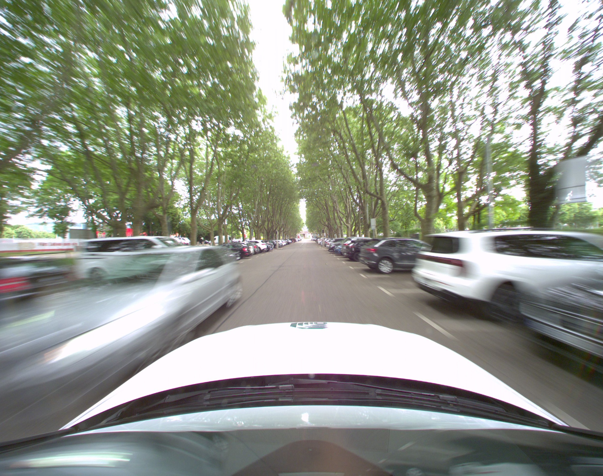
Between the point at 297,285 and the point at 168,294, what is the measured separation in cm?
450

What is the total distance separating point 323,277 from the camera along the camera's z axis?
8.45 m

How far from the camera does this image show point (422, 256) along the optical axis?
519cm

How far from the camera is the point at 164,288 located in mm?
3203

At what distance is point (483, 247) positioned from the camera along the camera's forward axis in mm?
4188

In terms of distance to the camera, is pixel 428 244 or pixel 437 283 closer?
pixel 437 283

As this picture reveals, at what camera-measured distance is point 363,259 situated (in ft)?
32.6

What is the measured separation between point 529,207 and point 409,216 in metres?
40.2

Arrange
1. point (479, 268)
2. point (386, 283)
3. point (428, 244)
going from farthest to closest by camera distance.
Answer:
1. point (386, 283)
2. point (428, 244)
3. point (479, 268)

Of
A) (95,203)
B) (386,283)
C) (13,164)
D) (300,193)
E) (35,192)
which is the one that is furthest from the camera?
(300,193)

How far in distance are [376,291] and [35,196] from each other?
33.6m

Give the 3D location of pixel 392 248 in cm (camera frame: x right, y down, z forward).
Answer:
(368, 48, 954)

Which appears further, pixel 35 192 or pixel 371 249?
pixel 35 192

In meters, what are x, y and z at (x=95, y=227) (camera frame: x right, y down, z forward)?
(-43.18, -1.91, 46.28)

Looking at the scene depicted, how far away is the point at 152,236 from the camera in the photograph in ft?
32.7

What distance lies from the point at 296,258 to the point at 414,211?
19075 millimetres

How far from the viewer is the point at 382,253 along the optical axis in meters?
9.39

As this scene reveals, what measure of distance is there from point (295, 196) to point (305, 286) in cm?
6123

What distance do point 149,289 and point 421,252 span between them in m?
5.39

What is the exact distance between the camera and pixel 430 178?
13.5 m

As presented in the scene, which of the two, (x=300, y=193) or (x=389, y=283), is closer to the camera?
(x=389, y=283)

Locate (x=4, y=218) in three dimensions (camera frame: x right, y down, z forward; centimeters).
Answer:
(-3749, -227, 2810)

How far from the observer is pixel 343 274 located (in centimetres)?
914
